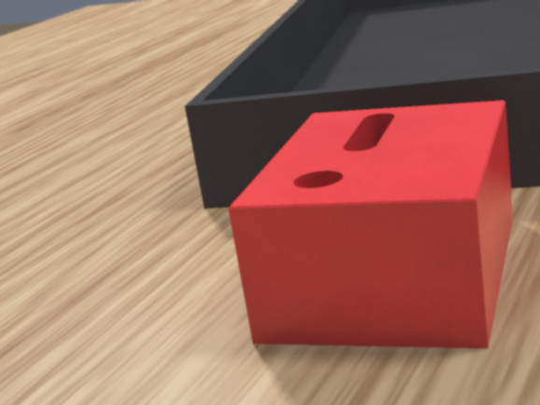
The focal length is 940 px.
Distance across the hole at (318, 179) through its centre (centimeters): 1.3
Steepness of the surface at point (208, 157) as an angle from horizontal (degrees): 90
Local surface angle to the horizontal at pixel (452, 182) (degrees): 0
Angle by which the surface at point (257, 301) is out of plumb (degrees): 0
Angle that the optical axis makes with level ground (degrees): 20
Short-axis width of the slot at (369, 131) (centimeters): 1.0
